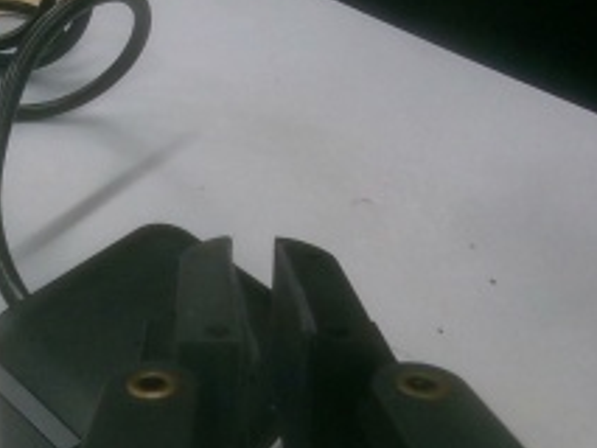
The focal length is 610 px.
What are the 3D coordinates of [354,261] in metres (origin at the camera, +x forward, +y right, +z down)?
(0.255, 0.022, 0.016)

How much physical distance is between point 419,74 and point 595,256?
6.66 inches

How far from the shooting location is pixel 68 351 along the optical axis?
0.114 metres

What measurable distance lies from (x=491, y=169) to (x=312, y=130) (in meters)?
0.100

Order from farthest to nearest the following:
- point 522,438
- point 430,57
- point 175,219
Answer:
1. point 430,57
2. point 175,219
3. point 522,438

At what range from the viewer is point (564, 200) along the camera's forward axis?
0.346 m

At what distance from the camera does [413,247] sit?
27.5 centimetres

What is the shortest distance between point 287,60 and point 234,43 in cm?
3.5

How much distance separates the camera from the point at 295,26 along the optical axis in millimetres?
427

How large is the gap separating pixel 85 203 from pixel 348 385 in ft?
0.592

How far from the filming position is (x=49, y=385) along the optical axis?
0.354 feet

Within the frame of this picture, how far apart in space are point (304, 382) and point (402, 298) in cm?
17.1

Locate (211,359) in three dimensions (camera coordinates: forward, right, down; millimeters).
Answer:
(77, -11, 17)

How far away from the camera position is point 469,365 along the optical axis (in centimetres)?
23.1

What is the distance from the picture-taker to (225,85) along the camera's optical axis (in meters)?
0.337

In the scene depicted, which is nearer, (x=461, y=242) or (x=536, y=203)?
(x=461, y=242)

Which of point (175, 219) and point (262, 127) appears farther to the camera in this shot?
point (262, 127)

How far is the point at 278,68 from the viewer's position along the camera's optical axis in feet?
1.218

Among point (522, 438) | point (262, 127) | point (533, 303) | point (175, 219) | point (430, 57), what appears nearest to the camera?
point (522, 438)

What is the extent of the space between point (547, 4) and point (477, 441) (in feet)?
1.904

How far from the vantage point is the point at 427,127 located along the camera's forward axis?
1.198ft

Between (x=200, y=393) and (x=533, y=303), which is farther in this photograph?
(x=533, y=303)

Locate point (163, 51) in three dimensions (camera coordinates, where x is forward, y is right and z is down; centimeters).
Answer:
(34.7, -7.8, -9.9)
